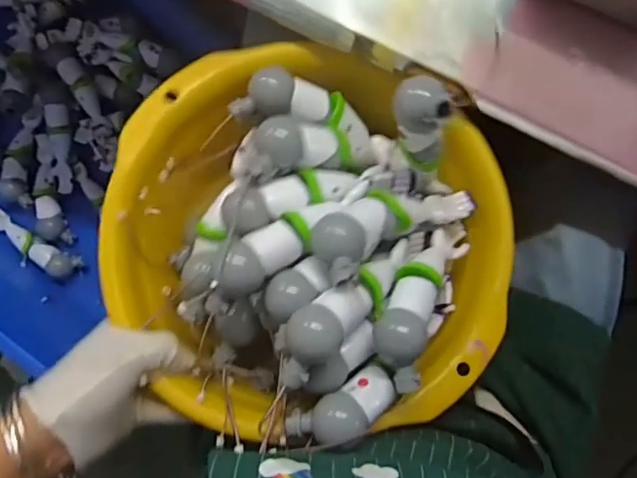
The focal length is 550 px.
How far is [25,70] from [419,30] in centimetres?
60.6

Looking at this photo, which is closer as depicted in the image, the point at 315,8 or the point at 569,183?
the point at 315,8

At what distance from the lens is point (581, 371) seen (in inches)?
19.29

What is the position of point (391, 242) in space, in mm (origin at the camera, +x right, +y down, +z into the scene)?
(58, 3, 429)

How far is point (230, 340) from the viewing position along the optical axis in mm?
420

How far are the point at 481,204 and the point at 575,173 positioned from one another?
0.136 m

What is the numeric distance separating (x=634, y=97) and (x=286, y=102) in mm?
278

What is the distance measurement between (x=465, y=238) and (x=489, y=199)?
40 millimetres

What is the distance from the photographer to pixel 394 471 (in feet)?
0.971

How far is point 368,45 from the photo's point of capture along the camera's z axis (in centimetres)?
41.0

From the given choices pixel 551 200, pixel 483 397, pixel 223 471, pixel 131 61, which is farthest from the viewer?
pixel 131 61

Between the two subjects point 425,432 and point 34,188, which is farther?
point 34,188

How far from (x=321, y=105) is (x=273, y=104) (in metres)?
0.037

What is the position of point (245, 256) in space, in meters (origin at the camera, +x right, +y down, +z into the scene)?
(-0.047, 0.011, 0.362)

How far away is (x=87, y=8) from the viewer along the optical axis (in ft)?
2.662

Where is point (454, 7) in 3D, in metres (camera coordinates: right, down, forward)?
(0.103, -0.175, 0.412)

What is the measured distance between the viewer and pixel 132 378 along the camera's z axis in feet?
1.182

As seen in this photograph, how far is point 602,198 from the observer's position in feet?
1.627

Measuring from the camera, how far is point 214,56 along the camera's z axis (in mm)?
434

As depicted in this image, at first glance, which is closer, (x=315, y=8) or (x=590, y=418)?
(x=315, y=8)

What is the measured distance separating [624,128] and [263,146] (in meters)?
0.289

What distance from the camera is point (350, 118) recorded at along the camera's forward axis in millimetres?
447

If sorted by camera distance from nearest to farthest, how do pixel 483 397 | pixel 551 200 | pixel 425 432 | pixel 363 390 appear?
pixel 363 390 → pixel 425 432 → pixel 483 397 → pixel 551 200
